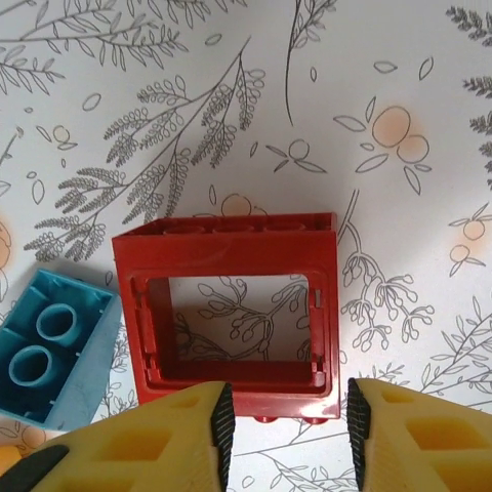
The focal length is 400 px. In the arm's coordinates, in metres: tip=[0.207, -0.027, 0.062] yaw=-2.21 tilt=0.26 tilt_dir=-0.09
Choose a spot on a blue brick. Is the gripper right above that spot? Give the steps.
Blue brick: pixel (42, 369)
Going straight down, the gripper lands at: (303, 337)
Offset right in the image ≈ -0.093 m
Offset up in the image ≈ -0.017 m
Image right, in the arm's axes = (cos(yaw), sin(yaw)) = (cos(-2.21), sin(-2.21)) = (-0.597, -0.803)
Image up, in the arm's axes = (-sin(yaw), cos(yaw)) = (0.803, -0.597)
Move = offset right × image right + offset up × image up = -0.093 × (-0.597, -0.803) + (-0.017) × (0.803, -0.597) = (0.042, 0.085) m
New position = tip + move = (0.207, -0.027) + (0.042, 0.085) = (0.249, 0.058) m
Distance to move = √(0.042² + 0.085²) = 0.095 m
Lined up (within 0.02 m)? 0.095 ≥ 0.02, so no
